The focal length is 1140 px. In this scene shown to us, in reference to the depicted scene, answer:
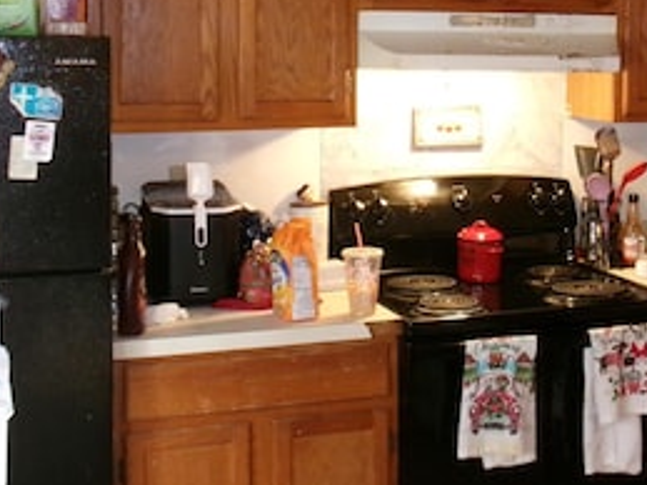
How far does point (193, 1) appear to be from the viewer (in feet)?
9.49

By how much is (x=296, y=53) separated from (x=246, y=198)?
496 millimetres

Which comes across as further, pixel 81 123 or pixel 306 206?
pixel 306 206

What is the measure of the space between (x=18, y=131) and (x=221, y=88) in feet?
2.21

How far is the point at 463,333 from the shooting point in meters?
2.92

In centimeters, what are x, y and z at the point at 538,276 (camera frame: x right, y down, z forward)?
(63, 10, 335)

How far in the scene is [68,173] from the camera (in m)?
2.46

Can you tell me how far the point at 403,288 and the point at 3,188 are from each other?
1.23 metres

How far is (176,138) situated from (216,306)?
1.63ft

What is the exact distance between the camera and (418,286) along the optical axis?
3251 millimetres

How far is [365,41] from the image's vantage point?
3.00 metres

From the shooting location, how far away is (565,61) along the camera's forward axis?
313 centimetres

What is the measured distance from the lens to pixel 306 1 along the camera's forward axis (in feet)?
9.72

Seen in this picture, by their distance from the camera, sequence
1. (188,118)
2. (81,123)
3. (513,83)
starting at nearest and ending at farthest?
1. (81,123)
2. (188,118)
3. (513,83)

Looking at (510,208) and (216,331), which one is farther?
(510,208)

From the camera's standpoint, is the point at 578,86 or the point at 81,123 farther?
the point at 578,86

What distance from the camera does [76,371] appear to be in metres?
2.54

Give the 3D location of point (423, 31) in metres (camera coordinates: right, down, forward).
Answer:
(0.27, -0.57, 3.02)

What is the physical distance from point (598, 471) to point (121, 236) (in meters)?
1.39

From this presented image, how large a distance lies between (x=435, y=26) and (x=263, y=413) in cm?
110

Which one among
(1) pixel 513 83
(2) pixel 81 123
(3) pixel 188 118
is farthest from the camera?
(1) pixel 513 83

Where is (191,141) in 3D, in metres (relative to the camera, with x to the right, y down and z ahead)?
(-0.36, -0.28, 3.19)

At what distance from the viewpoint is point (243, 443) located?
2.87 meters
